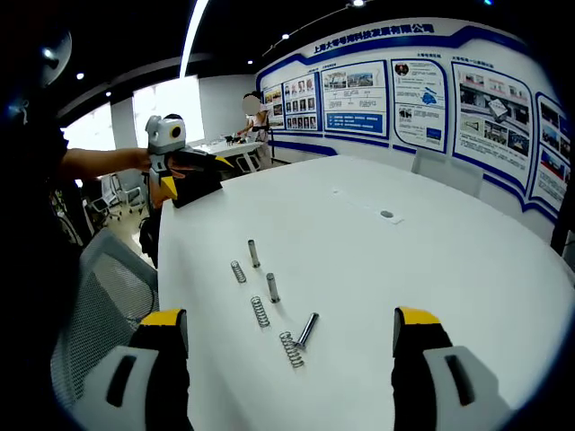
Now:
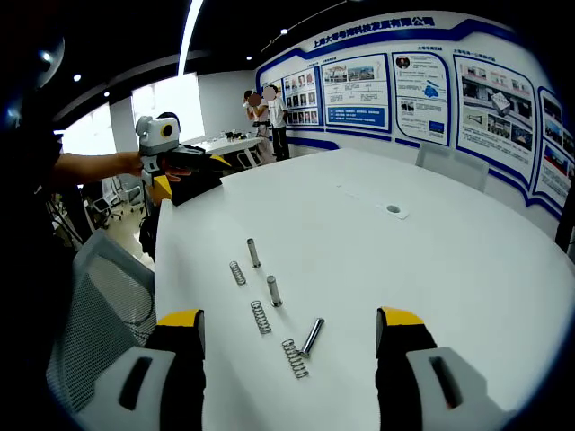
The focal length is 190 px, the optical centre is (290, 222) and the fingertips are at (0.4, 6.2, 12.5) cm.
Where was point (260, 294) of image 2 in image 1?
[259, 291]
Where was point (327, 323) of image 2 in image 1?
[322, 317]
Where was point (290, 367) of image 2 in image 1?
[287, 357]
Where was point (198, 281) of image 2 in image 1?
[200, 279]
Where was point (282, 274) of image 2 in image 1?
[280, 272]
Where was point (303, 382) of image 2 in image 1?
[299, 371]
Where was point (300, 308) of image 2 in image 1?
[297, 303]
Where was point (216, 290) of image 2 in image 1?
[217, 288]
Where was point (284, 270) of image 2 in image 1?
[282, 268]
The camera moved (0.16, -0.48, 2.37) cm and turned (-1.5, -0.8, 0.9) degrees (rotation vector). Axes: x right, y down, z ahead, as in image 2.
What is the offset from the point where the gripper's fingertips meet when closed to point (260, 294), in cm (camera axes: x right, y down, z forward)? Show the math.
Match in image 1: (259, 291)
Lens distortion: small
Without the rotation = (259, 291) rotated by (1.5, 0.8, -0.9) degrees = (263, 286)
Disparity in y = 286 − 294 = -8 px, too small to triangulate
Estimated depth ≈ 28.5 cm
Right of the camera ≈ -4.9 cm
Down from the camera ≈ 11.4 cm
Offset = (right, down, depth) − fingertips = (-4.9, 11.4, 28.5) − (0.4, 6.2, 12.5) = (-5.3, 5.2, 16.0) cm
Would the fingertips close on that exact spot? no
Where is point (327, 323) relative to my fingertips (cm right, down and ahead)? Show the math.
Match in image 1: (322, 317)
Lens distortion: too large to triangulate
Estimated depth ≈ 23.0 cm
Right of the camera ≈ 5.0 cm
Down from the camera ≈ 13.8 cm
Offset = (right, down, depth) − fingertips = (5.0, 13.8, 23.0) − (0.4, 6.2, 12.5) = (4.6, 7.6, 10.5) cm
Would the fingertips close on that exact spot? no
